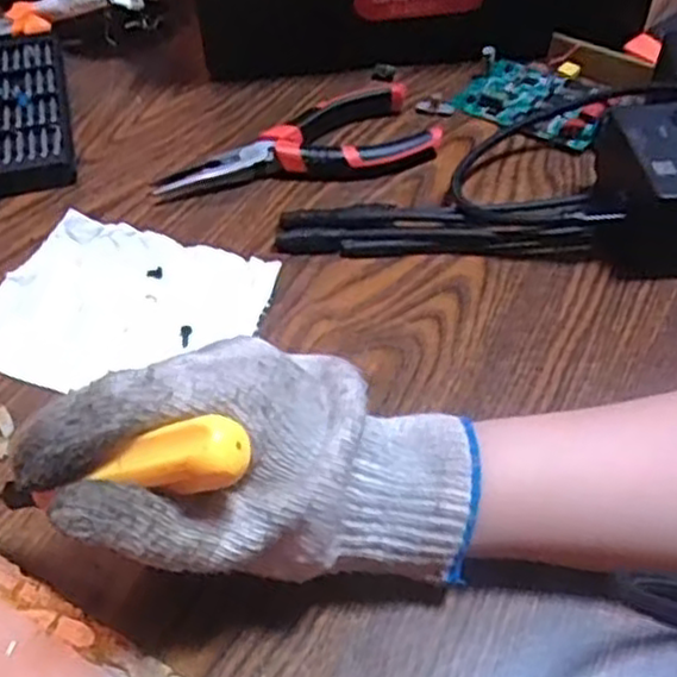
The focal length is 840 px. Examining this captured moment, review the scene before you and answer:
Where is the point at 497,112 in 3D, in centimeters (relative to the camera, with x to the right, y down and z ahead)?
(9.2, -13.2, 49.8)

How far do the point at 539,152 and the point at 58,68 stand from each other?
0.302 m

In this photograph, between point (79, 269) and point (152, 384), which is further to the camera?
point (79, 269)

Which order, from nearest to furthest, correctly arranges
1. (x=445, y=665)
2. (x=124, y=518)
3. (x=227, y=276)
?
(x=124, y=518), (x=445, y=665), (x=227, y=276)

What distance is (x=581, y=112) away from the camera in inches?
18.49

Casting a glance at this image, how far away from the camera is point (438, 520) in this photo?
0.276m

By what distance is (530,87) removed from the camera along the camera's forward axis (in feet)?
1.673

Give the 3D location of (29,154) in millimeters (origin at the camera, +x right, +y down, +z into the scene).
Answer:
(-173, -103, 462)

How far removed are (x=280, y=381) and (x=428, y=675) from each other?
11.2 cm

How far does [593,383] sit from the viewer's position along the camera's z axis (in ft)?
1.190

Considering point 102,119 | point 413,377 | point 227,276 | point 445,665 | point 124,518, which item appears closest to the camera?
point 124,518

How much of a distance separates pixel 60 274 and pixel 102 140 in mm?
117

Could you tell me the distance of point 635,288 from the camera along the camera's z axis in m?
0.402

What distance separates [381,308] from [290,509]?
16.4 centimetres

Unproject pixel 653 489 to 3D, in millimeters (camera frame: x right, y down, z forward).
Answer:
(102, 49, 277)

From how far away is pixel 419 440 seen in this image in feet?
0.958

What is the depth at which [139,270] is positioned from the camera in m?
0.413

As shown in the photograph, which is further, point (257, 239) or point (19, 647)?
point (257, 239)

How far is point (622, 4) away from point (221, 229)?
0.285 metres

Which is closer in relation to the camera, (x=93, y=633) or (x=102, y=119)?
(x=93, y=633)

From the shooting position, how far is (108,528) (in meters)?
0.236

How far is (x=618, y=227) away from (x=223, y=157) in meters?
0.208

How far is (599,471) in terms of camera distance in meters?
0.282
